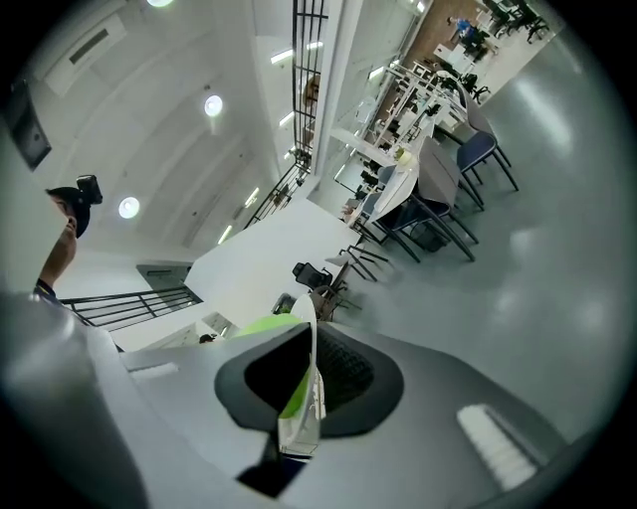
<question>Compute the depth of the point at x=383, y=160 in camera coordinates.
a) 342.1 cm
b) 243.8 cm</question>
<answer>a)</answer>
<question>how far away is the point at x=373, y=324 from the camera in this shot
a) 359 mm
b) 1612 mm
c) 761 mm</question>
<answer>b)</answer>
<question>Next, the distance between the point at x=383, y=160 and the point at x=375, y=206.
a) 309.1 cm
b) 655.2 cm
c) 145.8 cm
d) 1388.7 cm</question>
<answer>a)</answer>
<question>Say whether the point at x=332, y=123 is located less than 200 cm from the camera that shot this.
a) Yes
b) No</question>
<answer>b)</answer>
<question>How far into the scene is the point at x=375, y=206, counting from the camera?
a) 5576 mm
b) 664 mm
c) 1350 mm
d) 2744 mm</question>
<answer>c)</answer>
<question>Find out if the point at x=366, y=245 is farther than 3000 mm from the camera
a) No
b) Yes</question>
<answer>b)</answer>
